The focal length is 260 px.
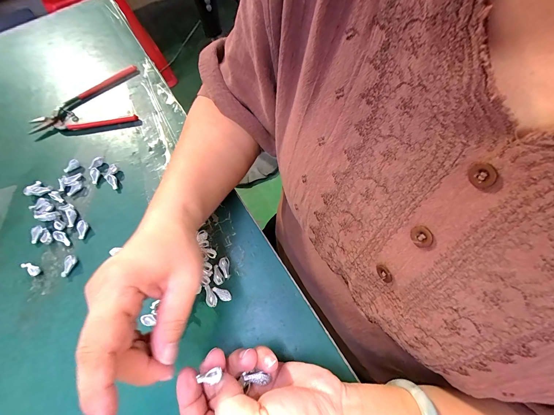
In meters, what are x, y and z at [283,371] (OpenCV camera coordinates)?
(0.005, 0.128, 0.201)

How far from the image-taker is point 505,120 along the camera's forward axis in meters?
0.121

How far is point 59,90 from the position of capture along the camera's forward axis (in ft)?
1.359

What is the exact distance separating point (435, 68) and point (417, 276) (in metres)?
0.116

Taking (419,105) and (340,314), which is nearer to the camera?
(419,105)

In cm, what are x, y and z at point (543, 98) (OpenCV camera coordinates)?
(11.6, -4.8, 11.3)

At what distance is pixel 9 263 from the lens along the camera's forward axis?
291mm

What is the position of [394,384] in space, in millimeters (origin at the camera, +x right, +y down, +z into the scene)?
(91, 137, 200)

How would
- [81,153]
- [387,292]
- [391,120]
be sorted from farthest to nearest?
[81,153] > [387,292] > [391,120]

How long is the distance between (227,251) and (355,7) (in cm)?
23.3

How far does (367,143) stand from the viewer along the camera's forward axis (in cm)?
17.0

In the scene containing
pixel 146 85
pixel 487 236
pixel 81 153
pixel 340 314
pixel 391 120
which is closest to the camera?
pixel 487 236

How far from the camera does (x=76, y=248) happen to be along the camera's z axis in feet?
0.962

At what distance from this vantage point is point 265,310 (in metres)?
0.254

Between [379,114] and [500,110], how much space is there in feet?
0.194

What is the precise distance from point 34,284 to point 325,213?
321 mm

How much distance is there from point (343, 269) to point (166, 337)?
13.9 cm

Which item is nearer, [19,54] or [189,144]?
[189,144]

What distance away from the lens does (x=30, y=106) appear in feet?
1.289

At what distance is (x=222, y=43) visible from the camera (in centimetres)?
30.8

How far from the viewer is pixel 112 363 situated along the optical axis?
0.140 meters

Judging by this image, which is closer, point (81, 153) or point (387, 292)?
point (387, 292)

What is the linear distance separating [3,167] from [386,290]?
481mm
